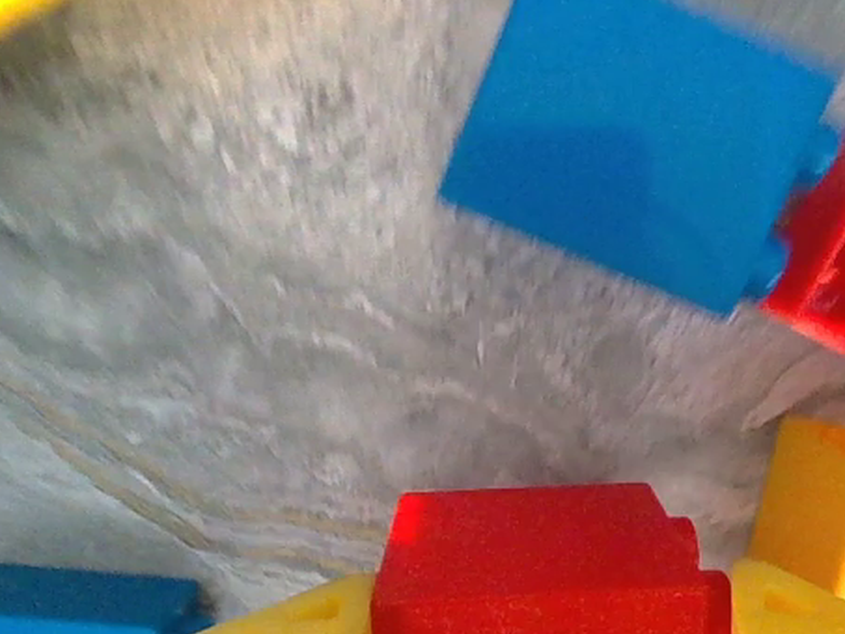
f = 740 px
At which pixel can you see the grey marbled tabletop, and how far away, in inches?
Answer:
[206, 303], 4.7 inches
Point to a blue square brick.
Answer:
[638, 127]
